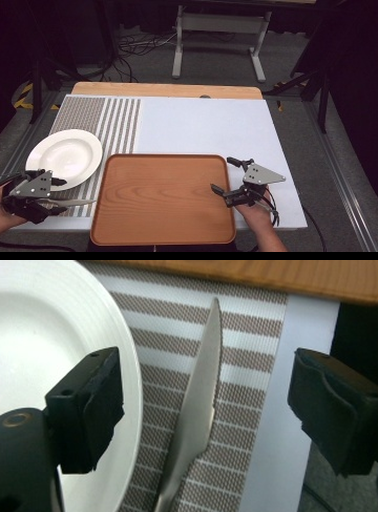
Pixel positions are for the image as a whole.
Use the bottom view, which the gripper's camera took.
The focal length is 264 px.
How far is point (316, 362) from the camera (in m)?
0.093
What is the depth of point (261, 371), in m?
0.162
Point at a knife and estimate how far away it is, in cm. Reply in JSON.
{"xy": [197, 406], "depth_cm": 16.3}
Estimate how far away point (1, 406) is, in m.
0.178
